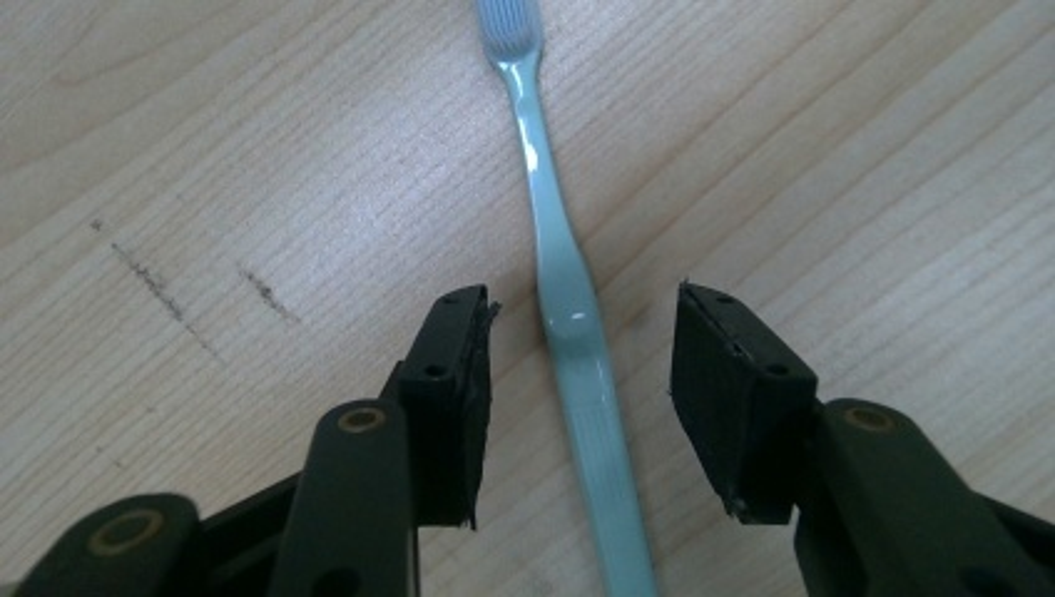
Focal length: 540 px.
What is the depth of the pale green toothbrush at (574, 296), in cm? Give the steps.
Physical size ≈ 1.2 cm
Opposite edges: (540, 304), (594, 292)
Apparent size = sqrt((594 - 540)^2 + (304 - 292)^2) = 55 px
Depth = focal length * physical size / apparent size = 540 * 1.2 / 55 = 11.8 cm
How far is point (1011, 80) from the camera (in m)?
0.11
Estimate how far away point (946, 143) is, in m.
0.12
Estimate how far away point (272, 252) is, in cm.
12.6
